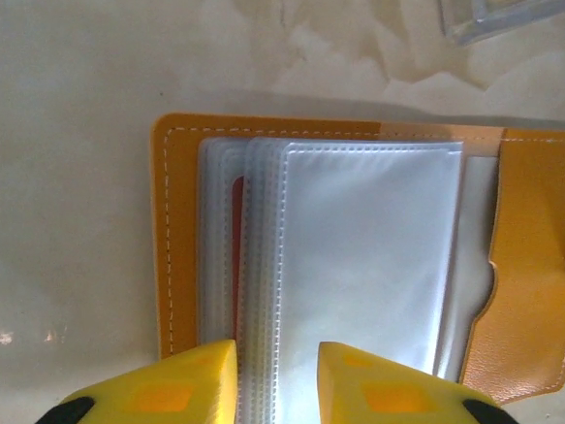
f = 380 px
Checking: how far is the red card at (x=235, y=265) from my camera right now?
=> ~0.090 meters
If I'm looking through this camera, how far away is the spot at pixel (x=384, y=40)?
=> ~0.102 meters
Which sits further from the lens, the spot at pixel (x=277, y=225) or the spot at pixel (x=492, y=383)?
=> The spot at pixel (x=492, y=383)
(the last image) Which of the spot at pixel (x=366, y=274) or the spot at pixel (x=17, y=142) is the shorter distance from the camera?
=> The spot at pixel (x=17, y=142)
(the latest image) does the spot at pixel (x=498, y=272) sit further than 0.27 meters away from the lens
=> Nope
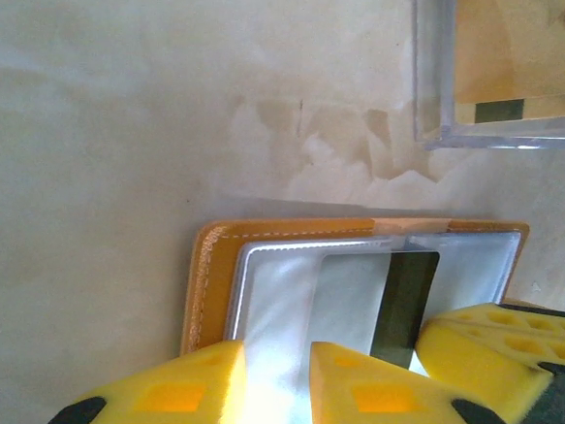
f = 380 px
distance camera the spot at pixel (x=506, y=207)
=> ~0.175 meters
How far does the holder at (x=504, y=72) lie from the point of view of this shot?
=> ~0.110 meters
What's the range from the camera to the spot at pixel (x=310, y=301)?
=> ~0.106 meters
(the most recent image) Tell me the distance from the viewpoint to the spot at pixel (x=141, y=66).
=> ~0.073 meters
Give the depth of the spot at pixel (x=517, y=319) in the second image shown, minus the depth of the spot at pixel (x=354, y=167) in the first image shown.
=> 0.046 meters
